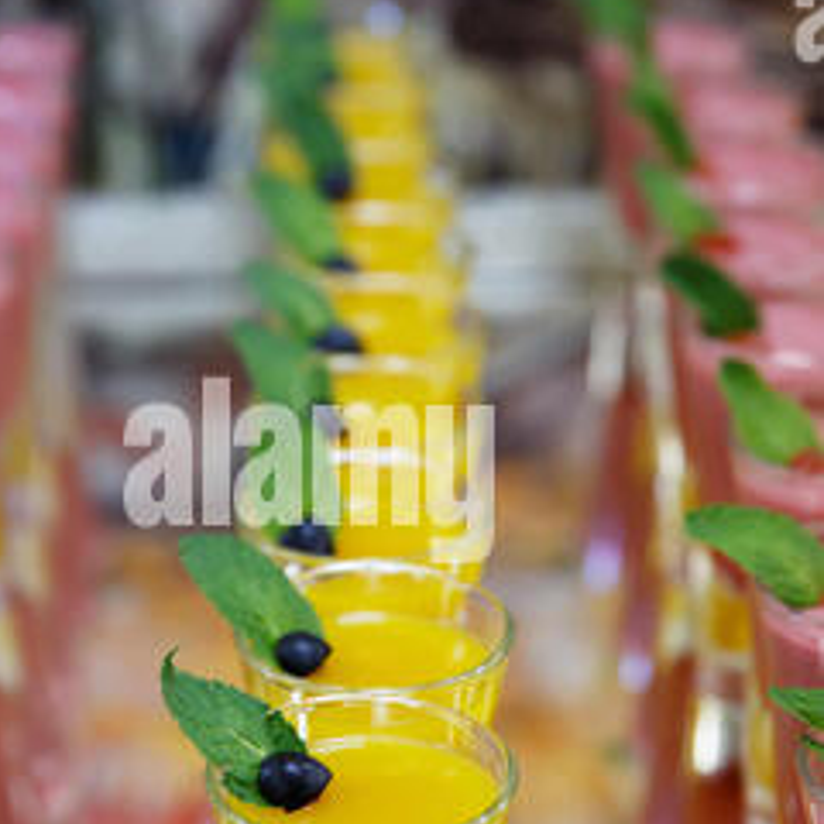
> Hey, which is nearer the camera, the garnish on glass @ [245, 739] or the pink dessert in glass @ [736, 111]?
the garnish on glass
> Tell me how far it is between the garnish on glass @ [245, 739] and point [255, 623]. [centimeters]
5.6 cm
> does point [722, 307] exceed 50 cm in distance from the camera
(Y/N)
Y
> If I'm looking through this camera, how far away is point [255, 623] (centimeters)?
60.9 cm
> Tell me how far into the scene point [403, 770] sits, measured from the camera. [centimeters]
57.3 cm
